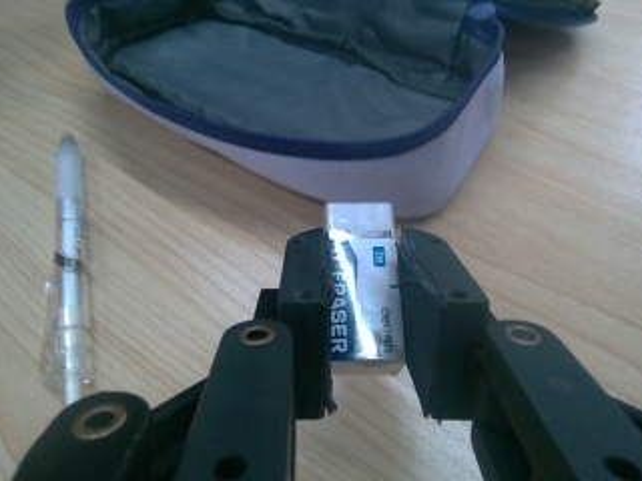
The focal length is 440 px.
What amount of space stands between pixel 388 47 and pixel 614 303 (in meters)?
0.169

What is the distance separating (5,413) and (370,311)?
13.2 centimetres

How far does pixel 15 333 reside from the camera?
160 millimetres

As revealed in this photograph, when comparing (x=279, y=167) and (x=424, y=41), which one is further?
(x=424, y=41)

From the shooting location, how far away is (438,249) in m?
0.088

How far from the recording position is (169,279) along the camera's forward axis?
0.169 metres

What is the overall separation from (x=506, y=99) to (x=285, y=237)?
0.446 ft

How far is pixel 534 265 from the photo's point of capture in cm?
15.8

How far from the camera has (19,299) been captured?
17.0 cm

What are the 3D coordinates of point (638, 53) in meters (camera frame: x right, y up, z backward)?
(0.174, 0.103, -0.234)

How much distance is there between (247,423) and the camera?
0.169ft

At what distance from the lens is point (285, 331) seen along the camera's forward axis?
0.067 metres

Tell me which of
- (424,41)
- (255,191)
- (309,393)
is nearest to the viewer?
(309,393)

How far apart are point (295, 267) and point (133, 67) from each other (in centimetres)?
21.3

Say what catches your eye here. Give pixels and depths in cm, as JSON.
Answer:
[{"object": "open pencil case", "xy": [424, 165], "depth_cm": 15.1}, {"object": "eraser", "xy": [360, 291], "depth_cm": 8.9}]

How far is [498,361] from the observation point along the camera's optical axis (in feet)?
0.205

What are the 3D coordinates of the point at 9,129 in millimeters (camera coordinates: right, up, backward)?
(-174, 62, -243)

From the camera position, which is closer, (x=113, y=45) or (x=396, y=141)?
(x=396, y=141)
